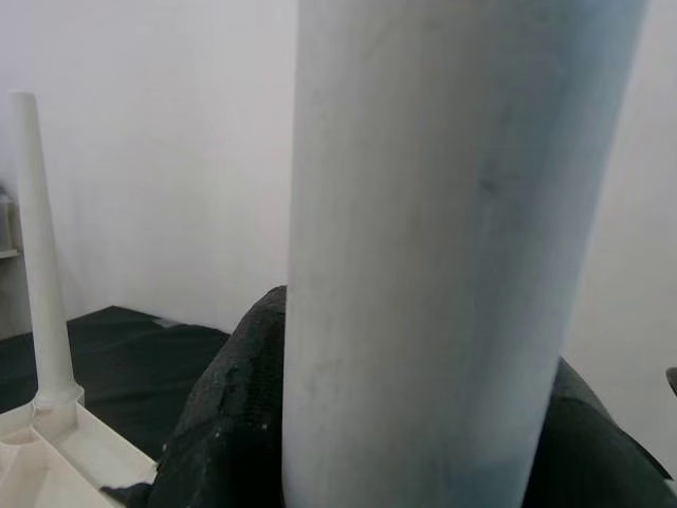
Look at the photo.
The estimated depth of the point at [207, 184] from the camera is 80.2 centimetres.
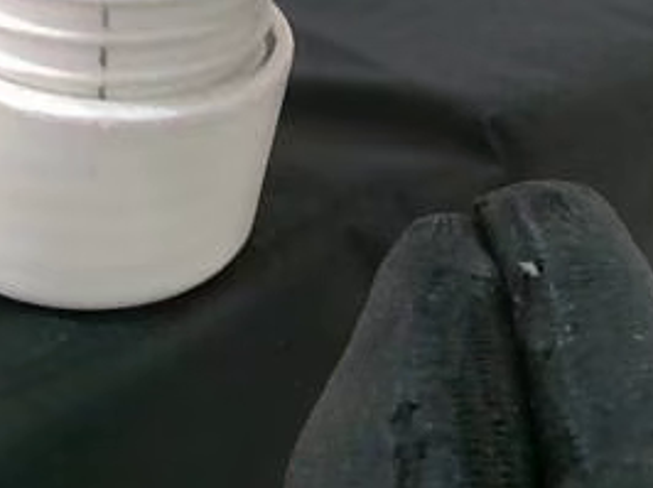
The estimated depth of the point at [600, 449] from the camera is 6.1 centimetres.
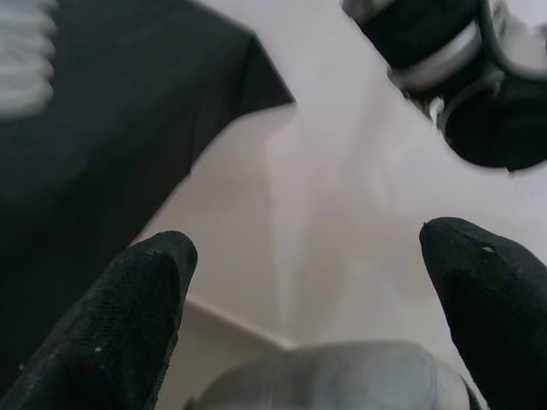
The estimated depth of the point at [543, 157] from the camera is 20.7 centimetres.
